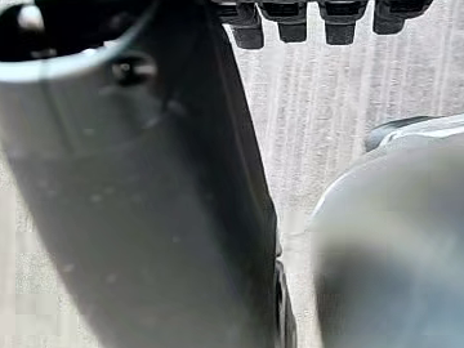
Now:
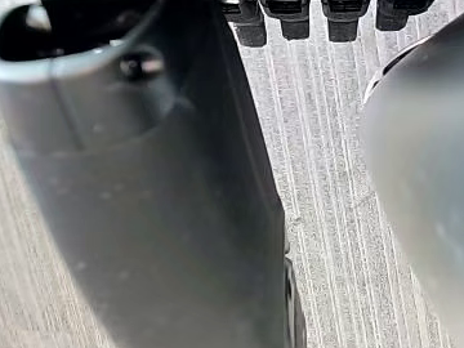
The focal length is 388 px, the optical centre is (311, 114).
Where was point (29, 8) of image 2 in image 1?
on the gripper
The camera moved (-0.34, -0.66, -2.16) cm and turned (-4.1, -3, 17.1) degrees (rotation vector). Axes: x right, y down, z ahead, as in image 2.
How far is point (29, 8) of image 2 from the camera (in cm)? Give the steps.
Match in image 1: it moves with the camera, so can't triangulate
Depth by eye ≈ 5.3 cm
